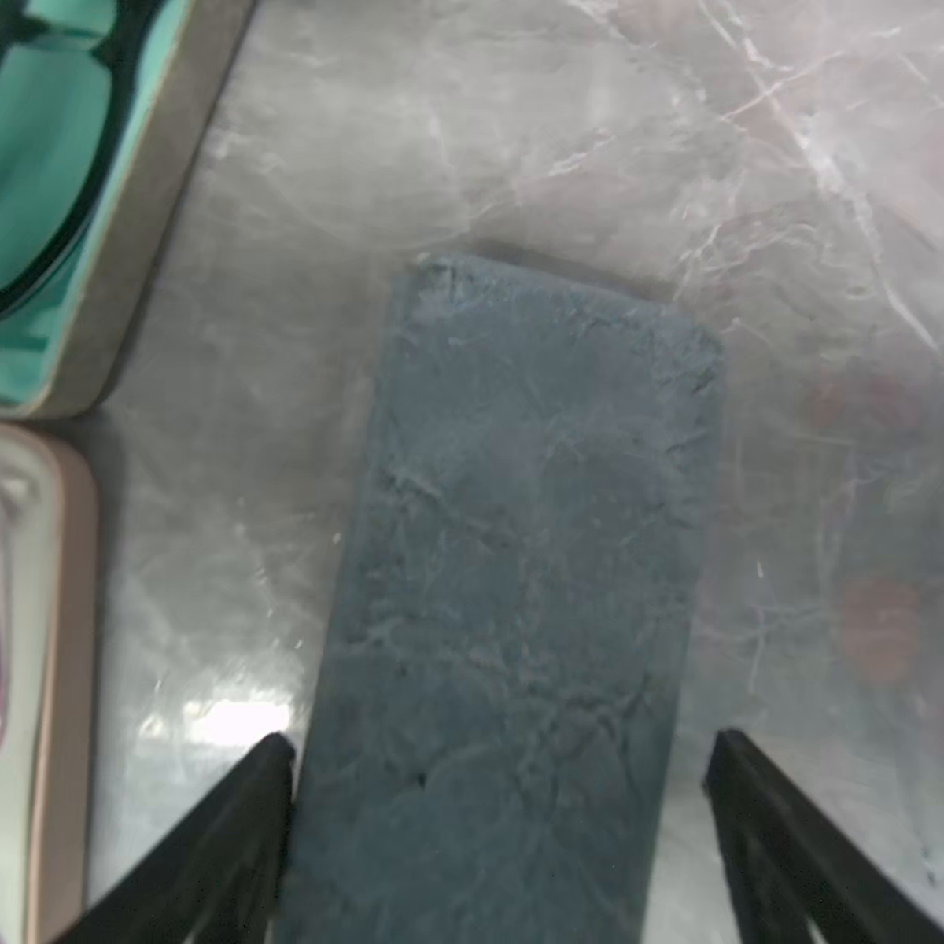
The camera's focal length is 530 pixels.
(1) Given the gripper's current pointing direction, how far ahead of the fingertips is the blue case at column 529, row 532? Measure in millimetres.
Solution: 17
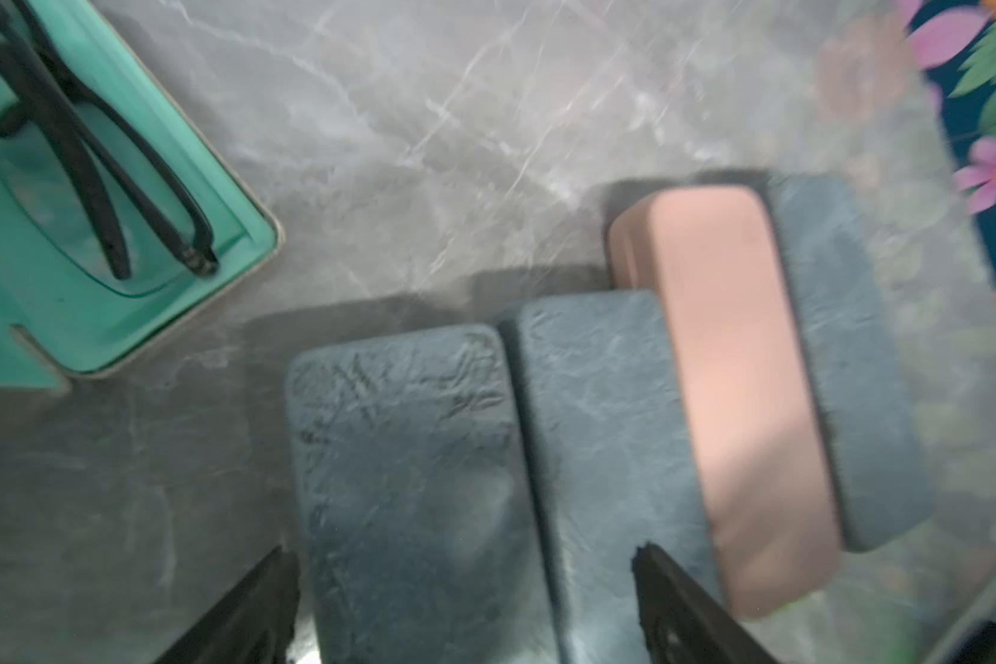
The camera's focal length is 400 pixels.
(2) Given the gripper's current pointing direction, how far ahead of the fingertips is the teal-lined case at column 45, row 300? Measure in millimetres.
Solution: 41
